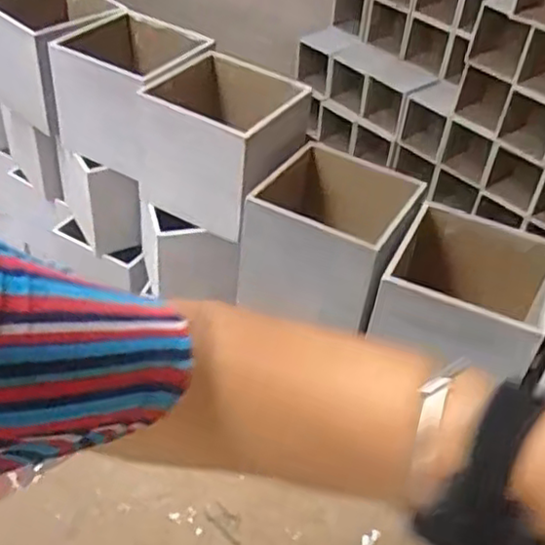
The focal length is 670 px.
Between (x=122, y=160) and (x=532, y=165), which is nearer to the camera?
(x=122, y=160)

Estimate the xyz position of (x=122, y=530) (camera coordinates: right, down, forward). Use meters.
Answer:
(-0.118, 0.203, 0.518)

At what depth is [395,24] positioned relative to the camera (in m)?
1.600

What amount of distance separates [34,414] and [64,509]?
1.081ft

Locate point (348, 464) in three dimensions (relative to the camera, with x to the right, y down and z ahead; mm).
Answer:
(33, 83, 289)

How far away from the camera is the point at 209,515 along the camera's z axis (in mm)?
548

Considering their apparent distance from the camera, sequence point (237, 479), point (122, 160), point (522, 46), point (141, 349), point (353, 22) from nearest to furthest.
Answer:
point (141, 349) < point (237, 479) < point (122, 160) < point (522, 46) < point (353, 22)

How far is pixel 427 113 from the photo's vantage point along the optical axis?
146.4 centimetres

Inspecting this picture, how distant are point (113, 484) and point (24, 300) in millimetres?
356

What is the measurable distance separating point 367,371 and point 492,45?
3.825ft

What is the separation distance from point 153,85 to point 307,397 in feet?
1.267

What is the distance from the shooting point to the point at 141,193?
661 mm

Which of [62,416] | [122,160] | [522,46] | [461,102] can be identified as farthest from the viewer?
[461,102]

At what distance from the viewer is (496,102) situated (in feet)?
4.429

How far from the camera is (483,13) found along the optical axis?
4.304ft

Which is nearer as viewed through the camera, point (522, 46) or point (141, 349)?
point (141, 349)

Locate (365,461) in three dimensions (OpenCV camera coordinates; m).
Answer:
(0.040, 0.081, 0.286)

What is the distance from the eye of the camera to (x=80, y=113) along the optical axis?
0.648m

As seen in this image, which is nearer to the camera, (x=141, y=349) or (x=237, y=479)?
(x=141, y=349)

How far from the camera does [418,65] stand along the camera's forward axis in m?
1.566

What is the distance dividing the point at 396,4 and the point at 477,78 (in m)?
0.318

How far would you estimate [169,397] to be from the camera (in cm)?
28.8

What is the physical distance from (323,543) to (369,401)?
29.6 centimetres
